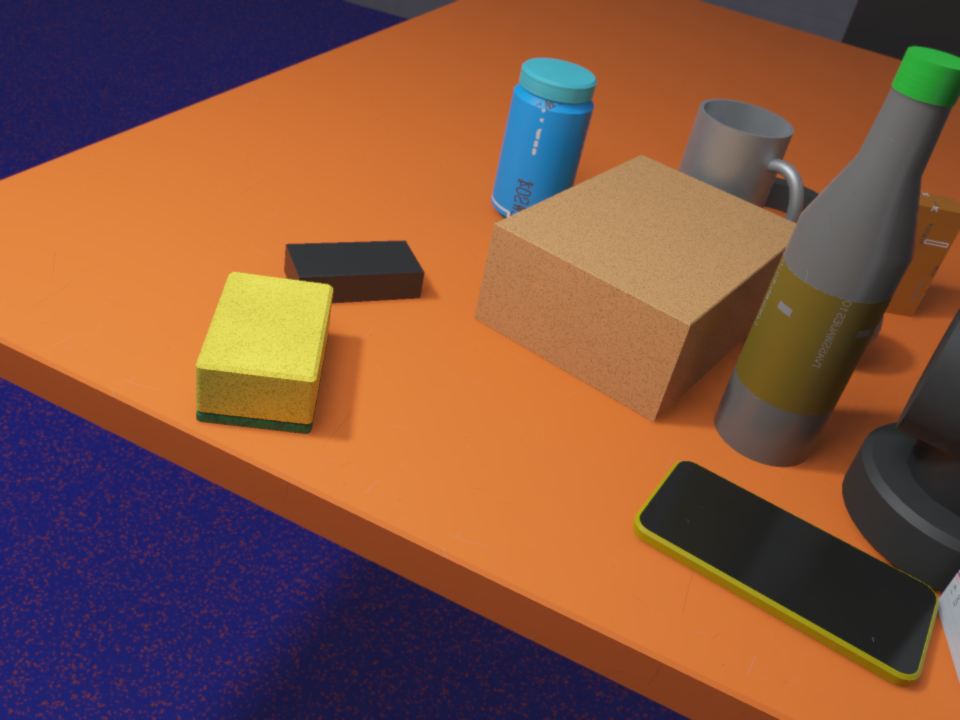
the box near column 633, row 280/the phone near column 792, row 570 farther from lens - the box
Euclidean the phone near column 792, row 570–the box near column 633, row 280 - 182 millimetres
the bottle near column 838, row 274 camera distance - 460 millimetres
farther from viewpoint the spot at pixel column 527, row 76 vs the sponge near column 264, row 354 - the spot at pixel column 527, row 76
